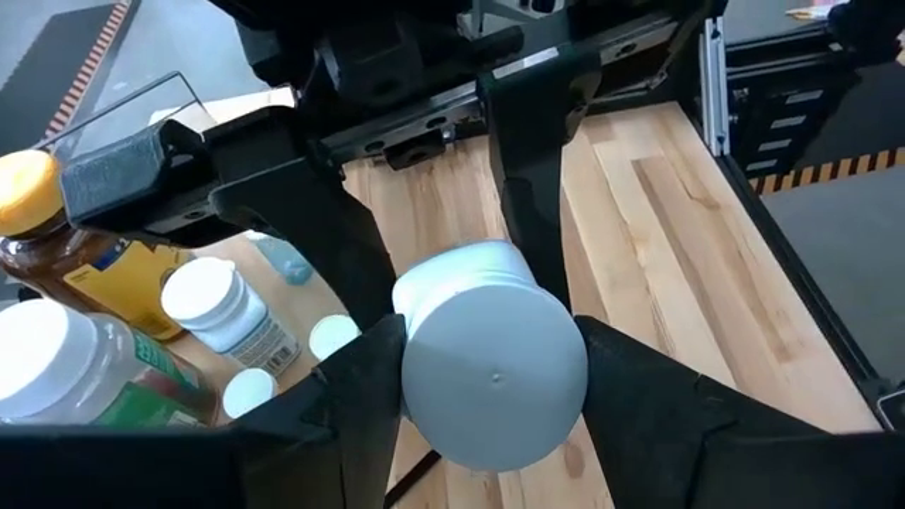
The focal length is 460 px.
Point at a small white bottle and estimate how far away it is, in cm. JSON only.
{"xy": [212, 303], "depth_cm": 23.4}
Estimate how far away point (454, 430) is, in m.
0.093
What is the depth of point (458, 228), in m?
0.528
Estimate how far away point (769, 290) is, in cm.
44.3
